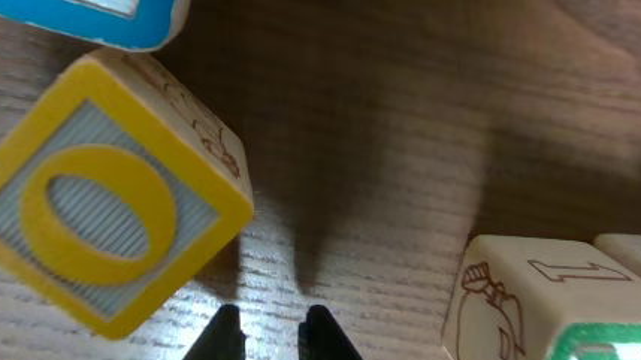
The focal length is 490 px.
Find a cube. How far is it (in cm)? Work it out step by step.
Position in the image: (103, 203)
Edge pixels: (24, 118), (194, 273)
Apparent size = sqrt((194 - 24)^2 + (273 - 118)^2) = 230 px
Real size ≈ 2.9 cm
Distance from the camera = focal length * real size / apparent size = 490 * 2.9 / 230 = 6.2 cm
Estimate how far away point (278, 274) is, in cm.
10.3
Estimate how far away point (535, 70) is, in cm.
9.5
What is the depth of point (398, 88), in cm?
9.3
